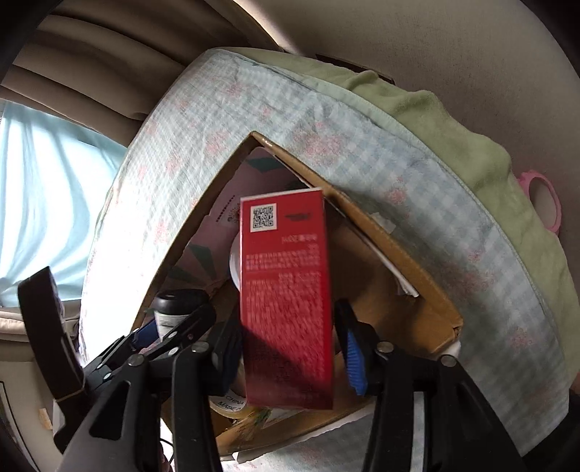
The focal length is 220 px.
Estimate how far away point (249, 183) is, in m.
0.161
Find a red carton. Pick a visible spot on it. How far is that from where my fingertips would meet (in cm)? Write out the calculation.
Where the fingertips would meet: at (292, 309), depth ≈ 12.9 cm
Red carton: at (285, 292), depth ≈ 8.0 cm
Ahead = object depth − fingertip depth = 8.0 − 12.9 = -4.9 cm
Right of the fingertips ≈ -0.3 cm
Down from the fingertips ≈ -2.0 cm
Straight-line distance = √(ahead² + right² + down²) = √((-4.9)² + (-0.3)² + (-2.0)²) = 5.3 cm
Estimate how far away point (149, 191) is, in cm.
37.6
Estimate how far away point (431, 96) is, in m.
0.174
